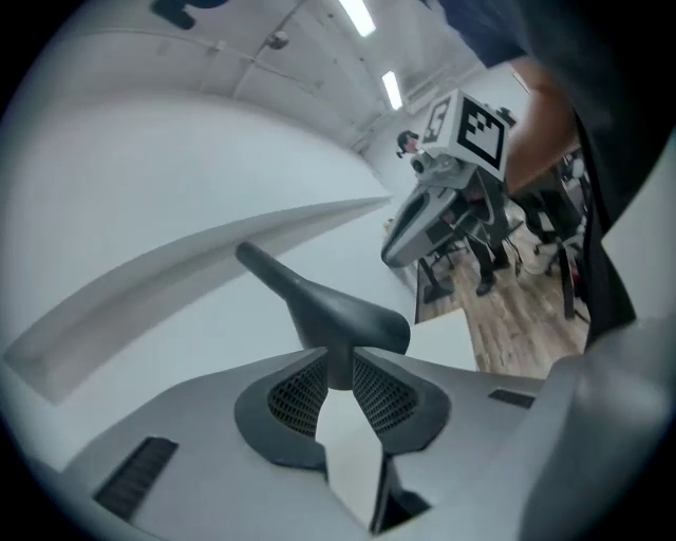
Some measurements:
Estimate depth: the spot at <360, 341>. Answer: Around 0.110 meters.
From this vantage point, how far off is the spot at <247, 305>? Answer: Around 0.570 meters.
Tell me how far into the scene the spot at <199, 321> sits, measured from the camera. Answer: Around 0.421 meters.
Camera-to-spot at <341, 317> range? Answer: Around 0.114 meters.
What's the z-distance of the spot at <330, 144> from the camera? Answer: Around 2.249 meters.
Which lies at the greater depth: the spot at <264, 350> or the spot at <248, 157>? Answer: The spot at <248, 157>.
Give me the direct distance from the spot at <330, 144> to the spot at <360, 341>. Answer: Around 3.035 meters.
